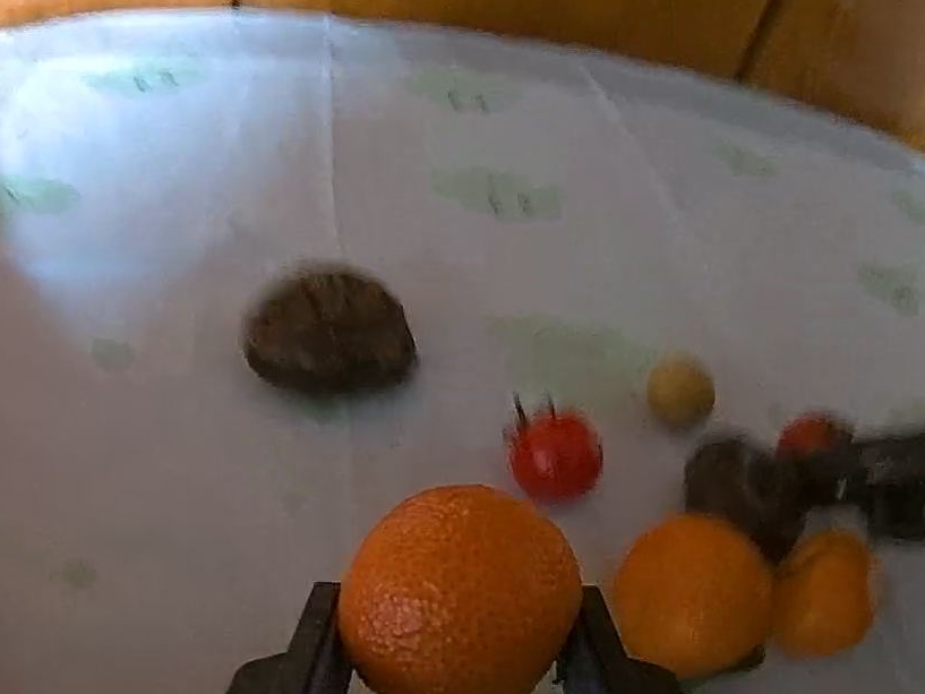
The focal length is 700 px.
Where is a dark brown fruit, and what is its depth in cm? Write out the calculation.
Position in the image: (330, 332)
Edge pixels: (244, 338), (407, 325)
Apparent size = sqrt((407 - 244)^2 + (338 - 325)^2) = 164 px
Physical size ≈ 4.8 cm
Depth = focal length * physical size / apparent size = 700 * 4.8 / 164 = 20.5 cm
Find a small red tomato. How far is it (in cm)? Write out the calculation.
Position in the image: (556, 450)
Edge pixels: (554, 408), (554, 502)
Apparent size = 502 - 408 = 94 px
Physical size ≈ 2.6 cm
Depth = focal length * physical size / apparent size = 700 * 2.6 / 94 = 19.4 cm
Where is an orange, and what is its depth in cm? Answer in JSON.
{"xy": [461, 592], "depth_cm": 9.4}
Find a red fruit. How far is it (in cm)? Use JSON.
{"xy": [807, 434], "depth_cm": 21.7}
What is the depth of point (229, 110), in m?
0.291
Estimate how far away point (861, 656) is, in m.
0.189
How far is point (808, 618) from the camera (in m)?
0.171
